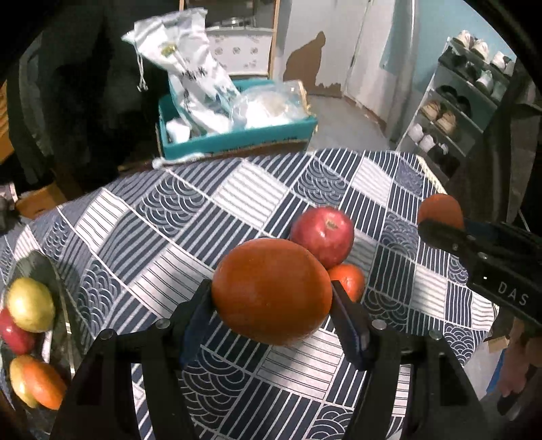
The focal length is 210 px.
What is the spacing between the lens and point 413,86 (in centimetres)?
85.2

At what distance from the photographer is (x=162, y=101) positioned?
407 mm

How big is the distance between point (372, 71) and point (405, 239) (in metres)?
1.635

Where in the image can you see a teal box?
(236, 140)

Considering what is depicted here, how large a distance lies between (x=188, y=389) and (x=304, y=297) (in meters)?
0.151

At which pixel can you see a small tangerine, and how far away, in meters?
(350, 282), 0.187 meters

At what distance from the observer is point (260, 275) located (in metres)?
0.089

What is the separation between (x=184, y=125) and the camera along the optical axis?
413mm

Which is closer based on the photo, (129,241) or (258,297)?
(258,297)

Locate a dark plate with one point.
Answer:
(50, 281)

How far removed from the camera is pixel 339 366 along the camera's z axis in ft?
0.557

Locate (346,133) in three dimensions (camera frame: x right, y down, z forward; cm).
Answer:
(47.8, -58.7, 113.3)

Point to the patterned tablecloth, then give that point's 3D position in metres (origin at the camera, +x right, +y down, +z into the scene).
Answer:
(190, 223), at (-0.093, -0.006, 0.232)

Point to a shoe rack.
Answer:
(454, 112)

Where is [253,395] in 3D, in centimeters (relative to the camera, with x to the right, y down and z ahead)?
(-1.5, 15.4, 14.6)

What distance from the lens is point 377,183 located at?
0.319m

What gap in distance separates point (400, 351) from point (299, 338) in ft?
0.170

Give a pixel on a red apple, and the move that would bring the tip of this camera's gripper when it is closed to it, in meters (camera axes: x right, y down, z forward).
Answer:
(323,233), offset (0.052, -0.030, 0.065)

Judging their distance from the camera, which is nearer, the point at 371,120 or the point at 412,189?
the point at 412,189

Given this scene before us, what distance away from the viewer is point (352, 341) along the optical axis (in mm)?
71

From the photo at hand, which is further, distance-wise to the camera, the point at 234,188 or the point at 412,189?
the point at 412,189

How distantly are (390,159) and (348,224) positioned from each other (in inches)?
9.54

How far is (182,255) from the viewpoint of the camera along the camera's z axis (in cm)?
21.0
